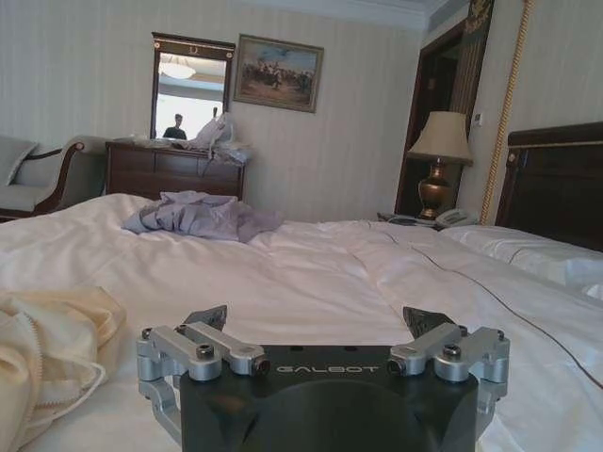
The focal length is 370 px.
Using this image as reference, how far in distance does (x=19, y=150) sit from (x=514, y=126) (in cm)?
393.4

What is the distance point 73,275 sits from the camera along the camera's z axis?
0.716m

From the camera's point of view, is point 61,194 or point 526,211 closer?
point 526,211

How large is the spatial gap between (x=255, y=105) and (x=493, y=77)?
6.673 feet

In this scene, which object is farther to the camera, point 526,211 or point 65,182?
point 65,182

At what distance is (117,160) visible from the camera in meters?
3.055

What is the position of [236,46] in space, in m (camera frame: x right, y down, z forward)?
(-0.565, -1.681, 3.395)

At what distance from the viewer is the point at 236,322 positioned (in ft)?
2.040

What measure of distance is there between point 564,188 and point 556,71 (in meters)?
0.634

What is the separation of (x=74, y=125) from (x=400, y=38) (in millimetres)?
3181

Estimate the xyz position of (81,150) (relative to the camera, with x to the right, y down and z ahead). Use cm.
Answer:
(-164.5, -59.5, 278.2)

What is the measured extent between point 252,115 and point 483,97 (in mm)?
2007

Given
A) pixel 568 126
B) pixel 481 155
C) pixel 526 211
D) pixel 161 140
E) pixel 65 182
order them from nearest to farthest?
pixel 568 126, pixel 526 211, pixel 481 155, pixel 65 182, pixel 161 140

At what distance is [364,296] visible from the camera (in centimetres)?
80.4

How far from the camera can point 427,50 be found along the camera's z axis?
336.3 centimetres

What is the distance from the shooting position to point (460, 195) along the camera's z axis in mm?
2559

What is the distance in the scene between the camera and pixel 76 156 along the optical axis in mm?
2811

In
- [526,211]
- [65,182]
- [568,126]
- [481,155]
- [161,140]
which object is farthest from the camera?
[161,140]

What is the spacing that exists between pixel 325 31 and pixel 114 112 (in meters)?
2.111

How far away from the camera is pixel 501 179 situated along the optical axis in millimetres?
2132

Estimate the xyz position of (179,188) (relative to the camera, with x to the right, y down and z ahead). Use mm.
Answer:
(-1007, -337, 3134)

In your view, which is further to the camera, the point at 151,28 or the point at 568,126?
the point at 151,28

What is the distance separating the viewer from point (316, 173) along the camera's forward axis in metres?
3.681
